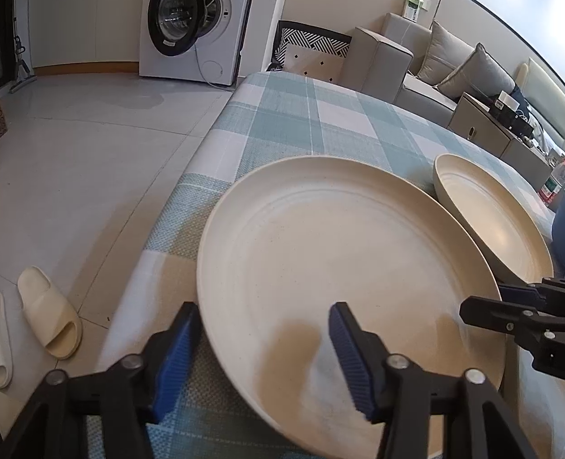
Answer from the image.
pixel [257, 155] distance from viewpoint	8.9 inches
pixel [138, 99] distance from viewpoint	47.4 inches
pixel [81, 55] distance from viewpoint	51.4 inches
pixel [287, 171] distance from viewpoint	7.1 inches
